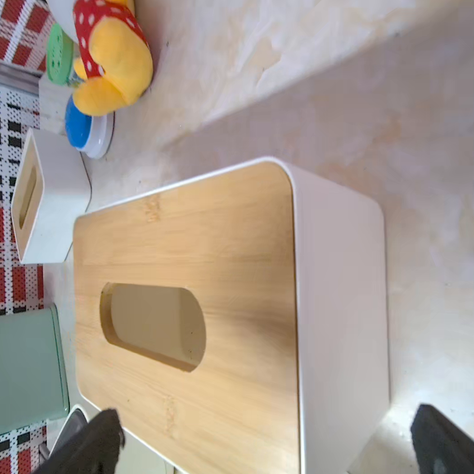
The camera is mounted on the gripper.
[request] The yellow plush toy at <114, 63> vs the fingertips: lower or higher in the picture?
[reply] higher
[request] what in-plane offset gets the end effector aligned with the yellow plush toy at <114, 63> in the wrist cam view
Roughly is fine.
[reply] left 141 mm / up 115 mm
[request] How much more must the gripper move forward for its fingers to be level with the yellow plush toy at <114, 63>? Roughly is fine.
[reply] 270 mm
